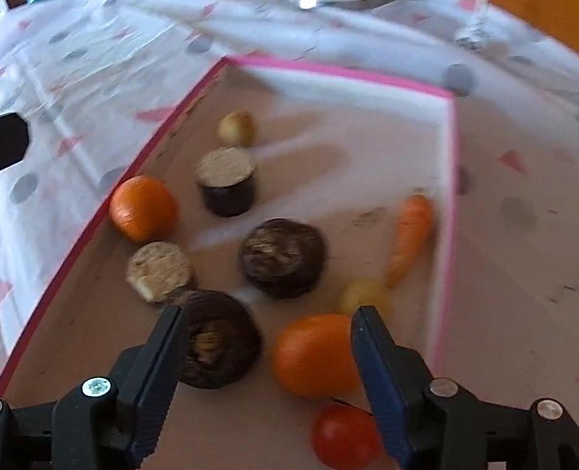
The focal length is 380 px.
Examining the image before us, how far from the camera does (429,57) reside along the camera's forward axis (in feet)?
0.988

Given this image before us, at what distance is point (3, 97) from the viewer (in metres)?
0.348

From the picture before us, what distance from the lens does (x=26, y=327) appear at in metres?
0.155

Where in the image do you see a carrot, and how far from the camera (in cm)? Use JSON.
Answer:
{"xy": [410, 237], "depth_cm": 19.9}

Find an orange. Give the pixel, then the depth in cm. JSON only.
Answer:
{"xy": [143, 208], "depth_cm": 19.2}

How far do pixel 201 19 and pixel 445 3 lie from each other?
0.316 m

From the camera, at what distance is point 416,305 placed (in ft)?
0.625

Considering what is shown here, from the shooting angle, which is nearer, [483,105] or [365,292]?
[365,292]

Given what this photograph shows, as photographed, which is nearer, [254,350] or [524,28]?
[254,350]

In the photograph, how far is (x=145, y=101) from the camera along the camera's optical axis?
31.0cm

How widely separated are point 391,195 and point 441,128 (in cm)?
7.6

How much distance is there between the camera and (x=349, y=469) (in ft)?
0.441

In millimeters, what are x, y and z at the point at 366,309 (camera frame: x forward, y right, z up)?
(110, 23, -22)

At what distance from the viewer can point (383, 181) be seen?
24.0 centimetres

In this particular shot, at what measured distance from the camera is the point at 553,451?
53 millimetres

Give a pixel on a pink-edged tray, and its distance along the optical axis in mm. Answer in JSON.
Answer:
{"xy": [449, 177], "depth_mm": 208}

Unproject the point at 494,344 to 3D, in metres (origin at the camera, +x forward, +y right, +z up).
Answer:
(0.182, 0.113, -0.062)

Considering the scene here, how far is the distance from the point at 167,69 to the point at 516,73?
14.54 inches

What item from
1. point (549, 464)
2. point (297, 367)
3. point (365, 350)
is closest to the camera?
point (549, 464)

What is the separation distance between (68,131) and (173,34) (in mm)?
176

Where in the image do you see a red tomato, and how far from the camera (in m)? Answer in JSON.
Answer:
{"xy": [344, 436], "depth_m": 0.135}
